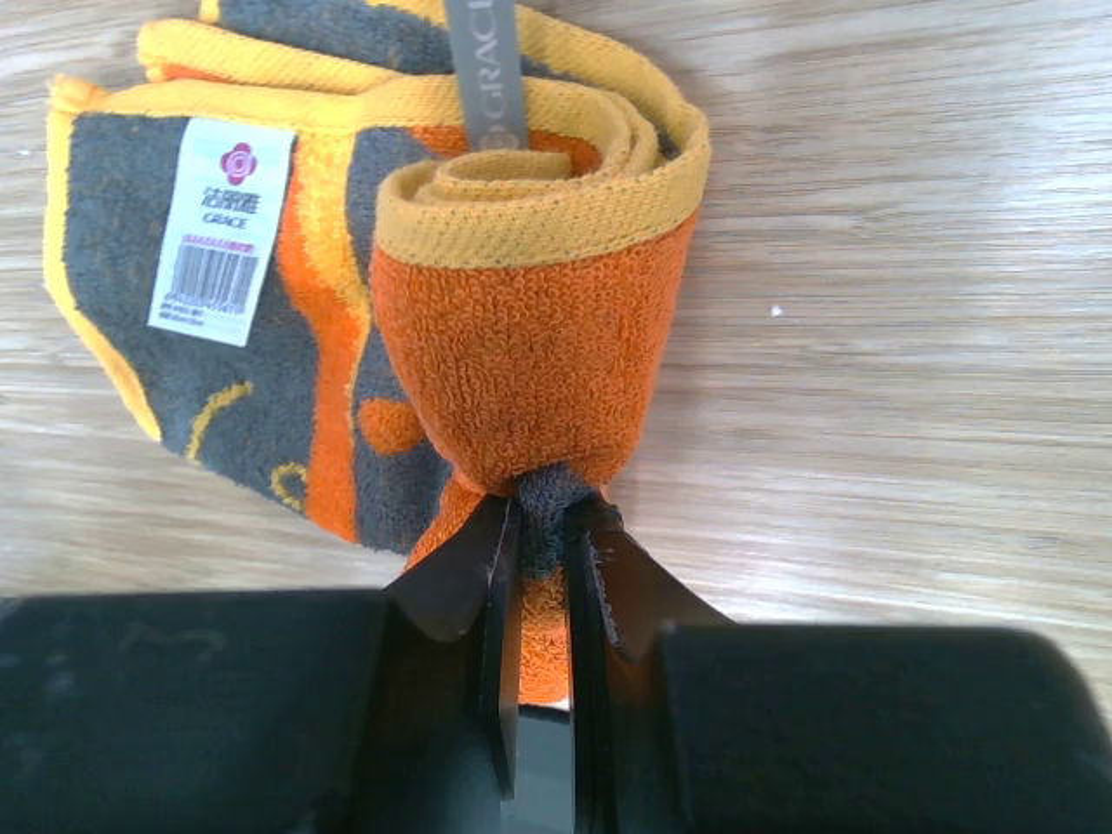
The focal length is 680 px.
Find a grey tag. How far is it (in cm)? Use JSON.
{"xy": [480, 70], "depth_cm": 12.2}
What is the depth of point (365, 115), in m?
0.139
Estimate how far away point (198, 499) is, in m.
0.242
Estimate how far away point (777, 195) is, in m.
0.135
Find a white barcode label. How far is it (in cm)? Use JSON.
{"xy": [233, 165], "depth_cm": 15.2}
